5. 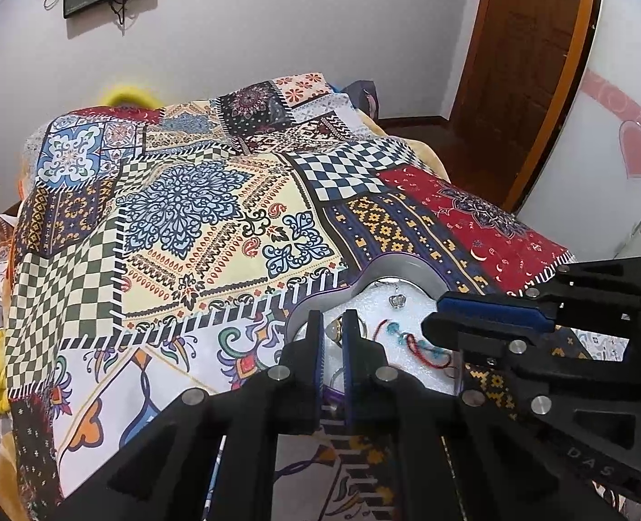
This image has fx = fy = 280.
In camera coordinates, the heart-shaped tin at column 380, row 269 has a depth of 17.3 centimetres.
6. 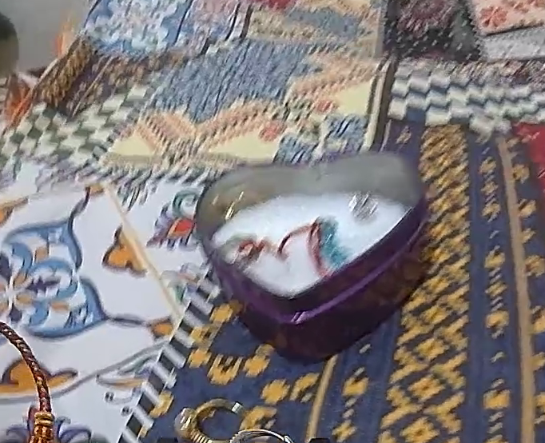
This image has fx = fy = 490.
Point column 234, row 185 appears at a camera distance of 24.0 centimetres.
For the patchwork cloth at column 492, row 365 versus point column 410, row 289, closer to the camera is the patchwork cloth at column 492, row 365.
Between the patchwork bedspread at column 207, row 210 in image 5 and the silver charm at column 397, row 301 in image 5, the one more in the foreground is the silver charm.
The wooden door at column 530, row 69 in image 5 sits 99.0 centimetres from the camera.
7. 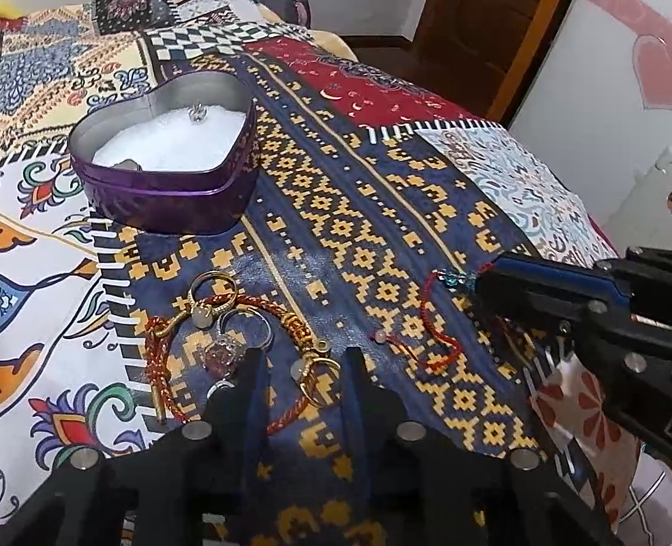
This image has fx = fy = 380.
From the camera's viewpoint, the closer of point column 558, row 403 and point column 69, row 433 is point column 69, row 433.
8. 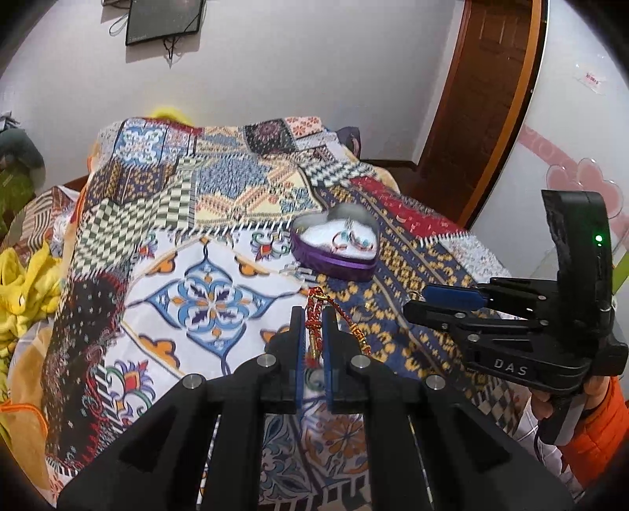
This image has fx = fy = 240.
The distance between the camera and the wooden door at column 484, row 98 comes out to 120.5 centimetres.
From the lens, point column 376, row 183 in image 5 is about 28.6 centimetres away.
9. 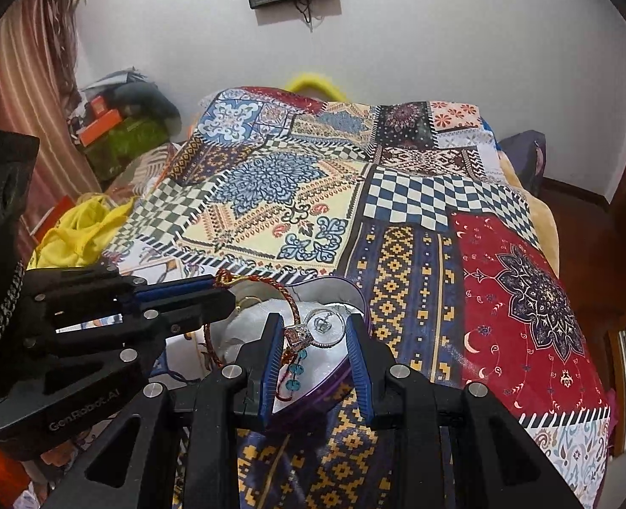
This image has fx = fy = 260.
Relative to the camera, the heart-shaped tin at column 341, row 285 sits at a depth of 15.8 centimetres.
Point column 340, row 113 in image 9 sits 60.4 centimetres from the camera.
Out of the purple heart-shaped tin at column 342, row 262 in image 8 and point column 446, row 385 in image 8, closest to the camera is point column 446, row 385 in image 8.
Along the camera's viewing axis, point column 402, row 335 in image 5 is 15.1 centimetres out.
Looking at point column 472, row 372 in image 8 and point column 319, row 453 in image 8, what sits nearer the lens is point column 319, row 453 in image 8.
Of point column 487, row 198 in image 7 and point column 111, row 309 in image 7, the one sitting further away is point column 487, row 198 in image 7.
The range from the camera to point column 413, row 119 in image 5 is 177.0 centimetres.
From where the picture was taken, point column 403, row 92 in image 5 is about 154.1 centimetres away.
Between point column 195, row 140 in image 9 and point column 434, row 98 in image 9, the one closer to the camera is point column 195, row 140 in image 9.
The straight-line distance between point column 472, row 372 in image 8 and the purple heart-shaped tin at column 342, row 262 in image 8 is 17.0 centimetres.
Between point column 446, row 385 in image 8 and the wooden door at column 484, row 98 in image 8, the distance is 206.8 centimetres.
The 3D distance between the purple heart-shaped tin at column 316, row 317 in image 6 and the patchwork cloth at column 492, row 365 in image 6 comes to 6.6 centimetres.
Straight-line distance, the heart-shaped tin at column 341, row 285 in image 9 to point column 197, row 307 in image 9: 8.4 centimetres.
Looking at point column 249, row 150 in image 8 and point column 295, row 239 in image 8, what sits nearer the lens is point column 295, row 239 in image 8.
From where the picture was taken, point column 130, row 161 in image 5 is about 36.0 centimetres away.
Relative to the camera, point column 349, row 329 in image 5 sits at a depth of 11.0 centimetres.
